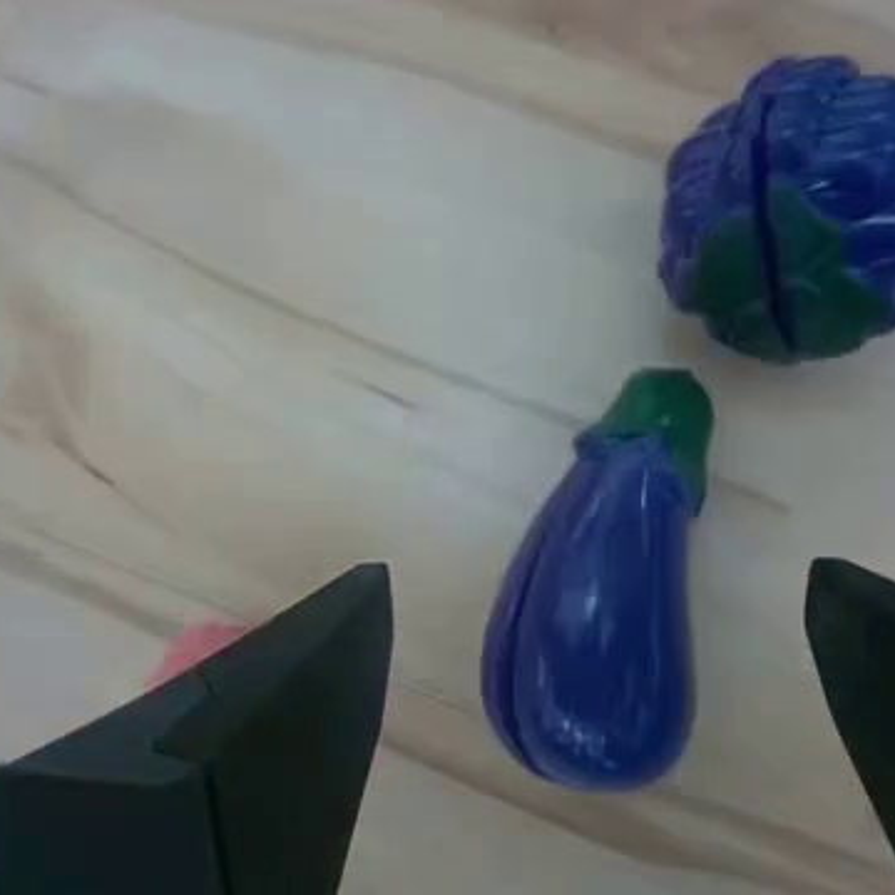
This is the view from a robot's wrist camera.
Across, is the purple toy eggplant seen at 585,642 bigger than 0.56 inches? -> yes
Can you tell how far the purple toy eggplant seen at 585,642 is from the camera? A rough figure will do. Say it as you would aloud. -> five inches
